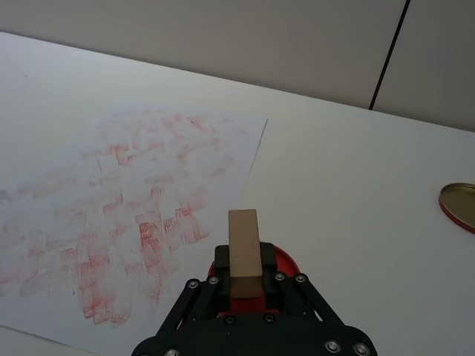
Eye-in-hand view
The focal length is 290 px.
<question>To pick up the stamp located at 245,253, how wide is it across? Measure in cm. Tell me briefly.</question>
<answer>Around 1.7 cm, I'd say.</answer>
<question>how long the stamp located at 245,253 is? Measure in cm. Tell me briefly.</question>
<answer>Roughly 5.0 cm at its longest.</answer>
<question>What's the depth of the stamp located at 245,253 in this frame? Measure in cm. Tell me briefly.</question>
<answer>Close to 16.3 cm.</answer>
